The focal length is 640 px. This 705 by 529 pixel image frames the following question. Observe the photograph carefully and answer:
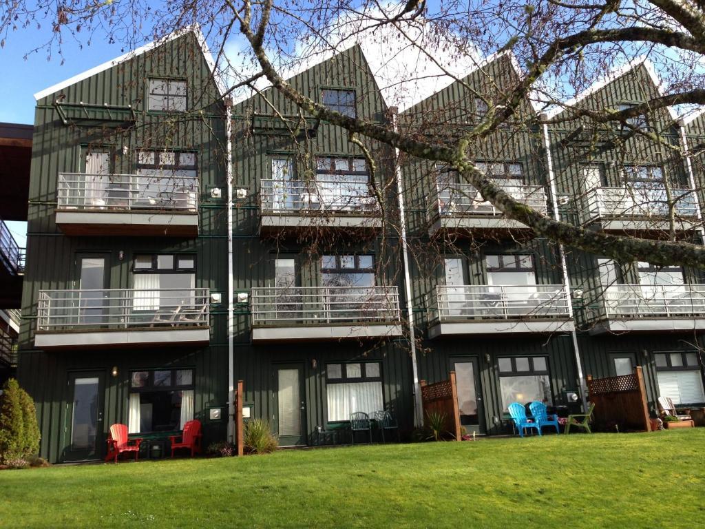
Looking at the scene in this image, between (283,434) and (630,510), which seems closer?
(630,510)

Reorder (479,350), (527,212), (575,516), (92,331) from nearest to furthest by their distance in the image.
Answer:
1. (527,212)
2. (575,516)
3. (92,331)
4. (479,350)

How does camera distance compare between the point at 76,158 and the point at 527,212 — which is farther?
the point at 76,158

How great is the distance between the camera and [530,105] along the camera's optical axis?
9117 mm

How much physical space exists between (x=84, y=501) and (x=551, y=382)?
513 inches

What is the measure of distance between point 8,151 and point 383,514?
15549mm

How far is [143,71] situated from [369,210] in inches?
156

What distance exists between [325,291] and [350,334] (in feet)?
6.01

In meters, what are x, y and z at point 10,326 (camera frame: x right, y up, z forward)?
(-14.07, -2.56, 26.36)

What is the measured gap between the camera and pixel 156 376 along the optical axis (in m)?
16.2

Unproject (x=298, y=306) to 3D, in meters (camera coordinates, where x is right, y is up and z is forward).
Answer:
(-1.44, -1.11, 17.08)

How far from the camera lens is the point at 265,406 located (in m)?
16.4

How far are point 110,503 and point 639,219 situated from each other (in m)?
7.94

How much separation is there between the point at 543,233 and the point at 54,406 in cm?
1405

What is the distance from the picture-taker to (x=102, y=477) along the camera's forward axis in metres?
10.6

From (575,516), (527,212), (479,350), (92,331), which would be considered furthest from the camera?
(479,350)

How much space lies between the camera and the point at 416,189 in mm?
18094

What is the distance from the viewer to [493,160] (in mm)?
8117

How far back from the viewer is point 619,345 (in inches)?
733

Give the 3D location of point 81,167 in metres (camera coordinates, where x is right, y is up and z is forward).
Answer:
(-7.27, 2.59, 17.17)

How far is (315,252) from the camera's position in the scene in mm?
8773

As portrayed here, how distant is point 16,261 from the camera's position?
73.3 ft
